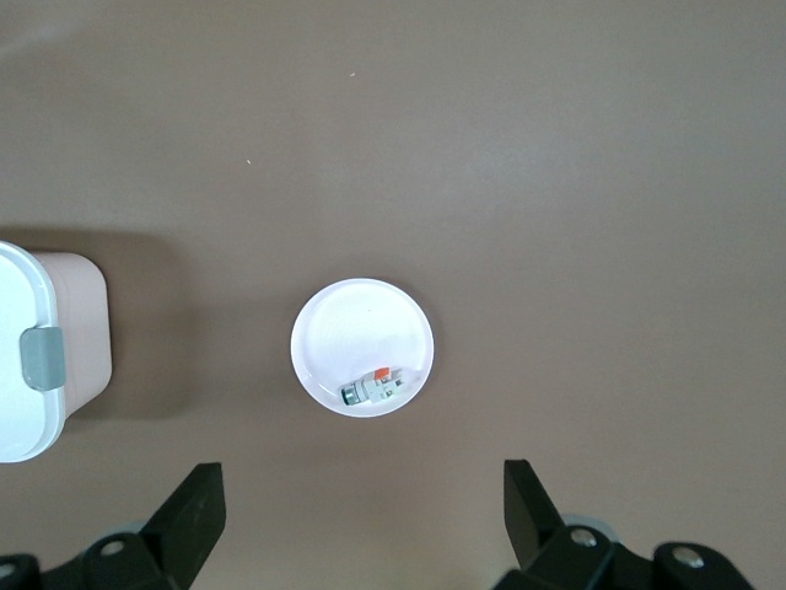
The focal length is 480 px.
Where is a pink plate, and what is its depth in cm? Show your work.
Position in the image: (355, 326)
Edge pixels: (298, 379), (425, 316)
Size in pixels = √((425 - 298)² + (379 - 316)²) = 142 px
Physical size ≈ 18.5 cm
Distance from the camera = focal length × physical size / size in pixels = 480 × 18.5 / 142 = 62.5 cm
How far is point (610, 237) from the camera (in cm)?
60.0
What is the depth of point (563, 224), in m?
0.599
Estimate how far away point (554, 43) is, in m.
0.566
